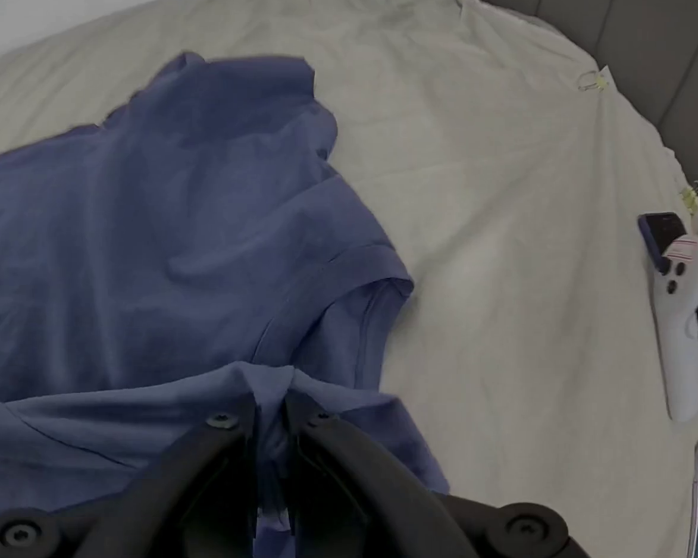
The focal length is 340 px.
Depth estimate for pixel (478,432), please. 15.5 cm
Estimate the camera's range to pixel (453,10). 43.7 cm
How far are pixel (358,252) and pixel (122,172) from each other? 16.7 cm
distance camera pixel (122,172) 18.4 cm
Could you estimate how far pixel (196,325) is from the camera? 15.4 cm
Looking at this photo, is pixel (551,216) or pixel (282,303) farther from where the picture was taken? pixel (551,216)
Work out how far pixel (358,252) is from the camera's viewpoint. 16.9 cm
Estimate how far pixel (282,303) lies from pixel (551,216) in the physical scene. 19.8 cm
